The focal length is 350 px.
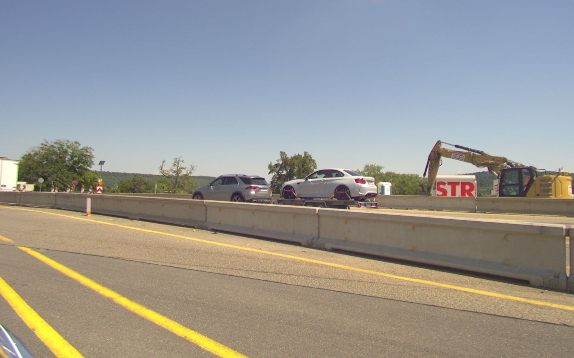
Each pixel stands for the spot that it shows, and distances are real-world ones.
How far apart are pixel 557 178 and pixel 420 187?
26.7ft

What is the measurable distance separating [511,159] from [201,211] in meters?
20.2

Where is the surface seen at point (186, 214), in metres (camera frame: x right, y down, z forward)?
(-3.03, 1.05, 10.41)

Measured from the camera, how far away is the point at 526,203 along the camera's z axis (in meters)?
16.5

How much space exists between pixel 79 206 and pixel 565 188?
2464cm

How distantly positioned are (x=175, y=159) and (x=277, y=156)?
72.2 ft

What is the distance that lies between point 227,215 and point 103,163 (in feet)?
90.4

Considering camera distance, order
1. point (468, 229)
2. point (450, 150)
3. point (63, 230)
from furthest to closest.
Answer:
point (450, 150) → point (63, 230) → point (468, 229)

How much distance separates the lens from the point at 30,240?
805cm

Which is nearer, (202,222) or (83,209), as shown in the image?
(202,222)

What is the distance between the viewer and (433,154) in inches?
980

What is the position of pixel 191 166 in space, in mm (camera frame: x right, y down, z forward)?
(-21204, -2721, 76624)

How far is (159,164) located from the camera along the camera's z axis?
74.2 m

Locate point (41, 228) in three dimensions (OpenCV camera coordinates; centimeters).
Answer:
(-711, 141, 1008)

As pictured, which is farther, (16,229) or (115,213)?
(115,213)

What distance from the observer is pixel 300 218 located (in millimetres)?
7439

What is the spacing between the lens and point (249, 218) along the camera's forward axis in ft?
28.1

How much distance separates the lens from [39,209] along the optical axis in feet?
58.0

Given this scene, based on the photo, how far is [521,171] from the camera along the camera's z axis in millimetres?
19974

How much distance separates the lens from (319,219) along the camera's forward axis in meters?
7.16

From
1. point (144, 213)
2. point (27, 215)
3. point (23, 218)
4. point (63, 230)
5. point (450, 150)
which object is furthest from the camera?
point (450, 150)

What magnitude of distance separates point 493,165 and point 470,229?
65.6 ft

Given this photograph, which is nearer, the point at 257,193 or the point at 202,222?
the point at 202,222
